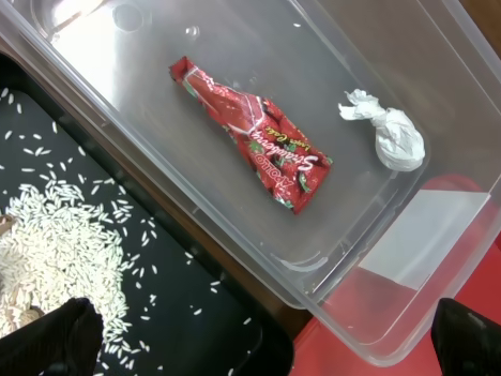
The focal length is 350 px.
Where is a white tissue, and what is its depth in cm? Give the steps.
Position in the image: (400, 151)
Opposite edges: (352, 92), (419, 166)
Span in the image = sqrt((419 - 352)^2 + (166 - 92)^2) = 100 px
Physical span: about 7.8 cm
Distance from the camera = focal length * physical span / span in the image = 350 * 7.8 / 100 = 27.3 cm
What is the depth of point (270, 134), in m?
0.255
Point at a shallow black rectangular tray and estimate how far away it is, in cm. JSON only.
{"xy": [210, 344], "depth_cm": 24.9}
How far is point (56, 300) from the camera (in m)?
0.219
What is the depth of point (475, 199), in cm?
22.1
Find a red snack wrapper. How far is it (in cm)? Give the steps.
Position in the image: (289, 162)
Opposite edges: (181, 60), (315, 191)
Span in the image = sqrt((315 - 181)^2 + (191 - 60)^2) = 187 px
Physical span: about 13.4 cm
Distance from the camera = focal length * physical span / span in the image = 350 * 13.4 / 187 = 25.1 cm
